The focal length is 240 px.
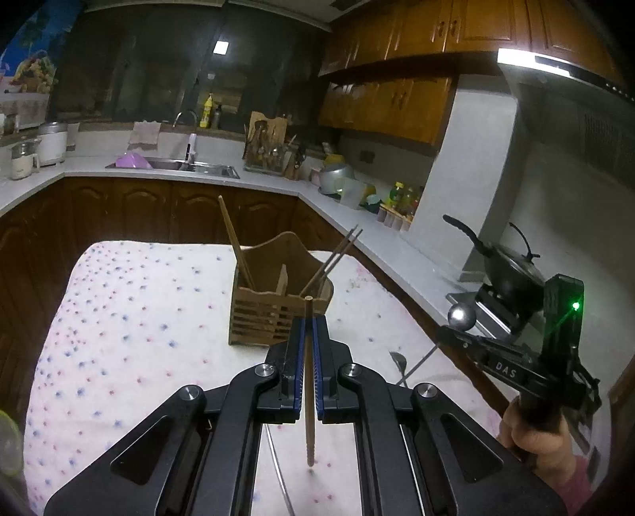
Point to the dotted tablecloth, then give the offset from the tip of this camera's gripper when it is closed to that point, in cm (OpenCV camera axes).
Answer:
(131,337), offset (-27.6, 8.7, 17.3)

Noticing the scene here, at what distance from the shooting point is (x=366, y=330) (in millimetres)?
502

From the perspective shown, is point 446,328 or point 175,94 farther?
point 175,94

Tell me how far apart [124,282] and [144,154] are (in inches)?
57.04

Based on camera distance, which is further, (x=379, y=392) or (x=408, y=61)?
(x=408, y=61)

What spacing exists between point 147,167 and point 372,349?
149.9 centimetres

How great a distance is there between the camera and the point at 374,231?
105.7 cm

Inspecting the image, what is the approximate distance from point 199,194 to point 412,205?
1152 mm

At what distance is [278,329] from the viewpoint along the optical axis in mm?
377

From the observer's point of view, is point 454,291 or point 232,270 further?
point 454,291

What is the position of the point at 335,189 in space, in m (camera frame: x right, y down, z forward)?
(0.169, -0.413, 1.363)

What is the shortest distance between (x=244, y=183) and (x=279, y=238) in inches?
38.86

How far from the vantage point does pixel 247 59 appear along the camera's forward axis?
1.397 m

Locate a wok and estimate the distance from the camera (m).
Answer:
(512,270), 0.491 m

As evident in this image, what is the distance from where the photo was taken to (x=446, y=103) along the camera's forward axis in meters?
0.768

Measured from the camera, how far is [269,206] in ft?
4.485

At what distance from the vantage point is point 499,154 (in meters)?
0.621

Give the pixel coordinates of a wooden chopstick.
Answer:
[310, 433]

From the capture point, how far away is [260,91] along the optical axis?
1.567 metres

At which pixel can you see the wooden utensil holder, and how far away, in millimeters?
(262,318), 360 millimeters

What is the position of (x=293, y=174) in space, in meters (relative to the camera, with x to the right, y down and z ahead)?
(-0.085, -0.619, 1.683)
